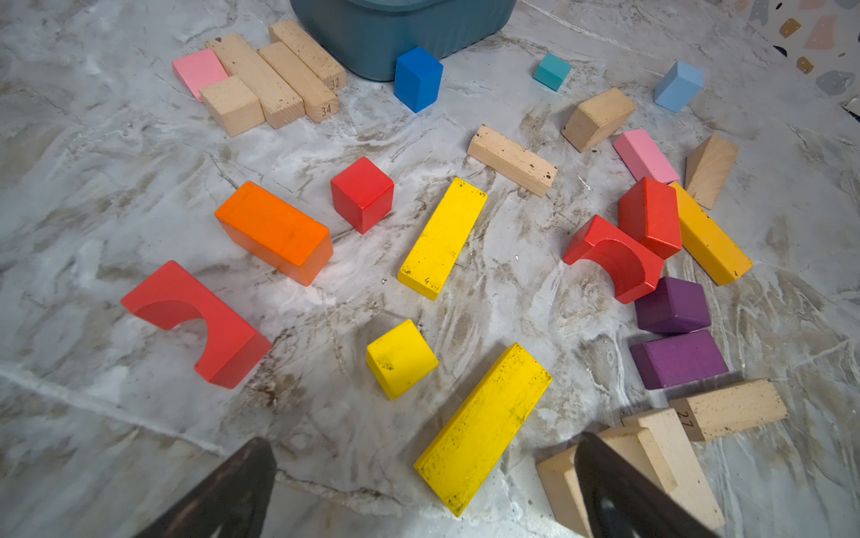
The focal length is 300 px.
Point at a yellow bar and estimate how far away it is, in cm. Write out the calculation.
Location: (458, 460)
Endpoints: (435, 492), (537, 363)
Size in the image = √((537 - 435)² + (492 - 363)²) = 164 px
True size ≈ 8.5 cm
Depth = focal length × true size / size in the image = 300 × 8.5 / 164 = 15.5 cm
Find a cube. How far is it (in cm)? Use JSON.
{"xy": [363, 187], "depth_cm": 18.8}
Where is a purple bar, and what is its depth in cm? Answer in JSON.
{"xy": [679, 359], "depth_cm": 20.0}
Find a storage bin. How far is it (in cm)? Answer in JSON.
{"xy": [365, 30], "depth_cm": 22.5}
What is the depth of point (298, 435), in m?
0.157
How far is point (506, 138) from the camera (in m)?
0.252
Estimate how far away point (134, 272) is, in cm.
17.2
